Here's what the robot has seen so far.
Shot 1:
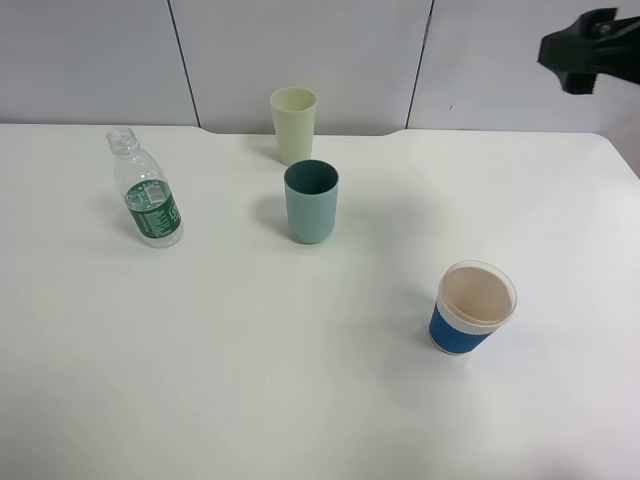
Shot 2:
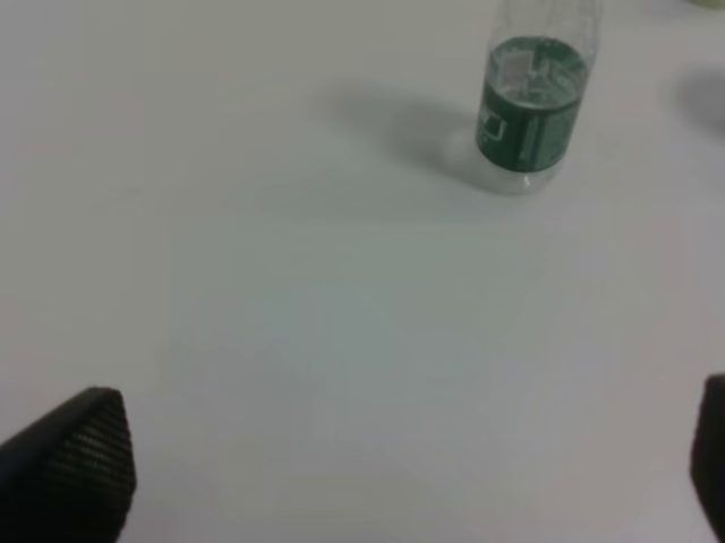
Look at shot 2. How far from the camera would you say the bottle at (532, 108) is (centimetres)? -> 36.4
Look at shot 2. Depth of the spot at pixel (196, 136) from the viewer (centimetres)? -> 44.4
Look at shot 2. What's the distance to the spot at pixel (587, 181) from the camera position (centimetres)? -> 42.3
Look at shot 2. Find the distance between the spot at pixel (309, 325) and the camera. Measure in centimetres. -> 36.5
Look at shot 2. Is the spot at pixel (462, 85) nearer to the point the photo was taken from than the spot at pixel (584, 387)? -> No.
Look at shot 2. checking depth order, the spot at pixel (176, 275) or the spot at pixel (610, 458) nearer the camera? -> spot at pixel (610, 458)
